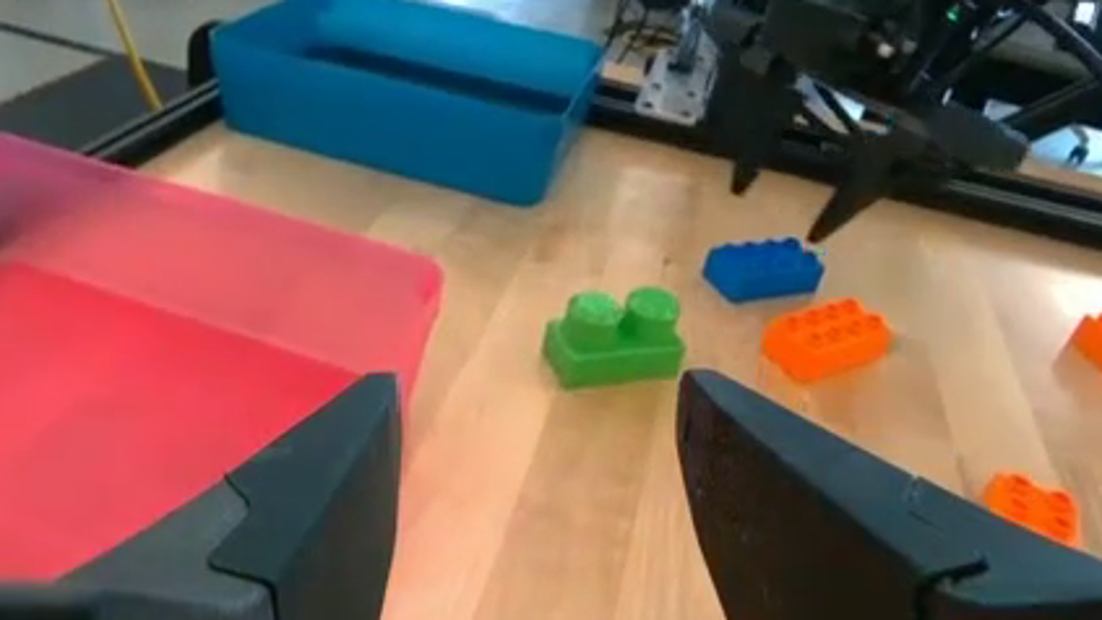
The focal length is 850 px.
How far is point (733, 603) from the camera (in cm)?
8.8
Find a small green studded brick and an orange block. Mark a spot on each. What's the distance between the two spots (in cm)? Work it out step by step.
Small green studded brick: pixel (613, 342), depth ≈ 41.1 cm
Orange block: pixel (827, 339), depth ≈ 44.1 cm
Offset in the image plane ≈ 11.8 cm
Depth offset = 44.1 - 41.1 = 3.0 cm
Total distance = √(offset in the image plane² + depth offset²) = √(11.8² + 3.0²) = 12.2 cm
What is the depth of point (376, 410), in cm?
9.3
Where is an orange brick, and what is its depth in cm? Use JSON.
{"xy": [1048, 501], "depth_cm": 35.0}
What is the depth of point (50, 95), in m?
2.587
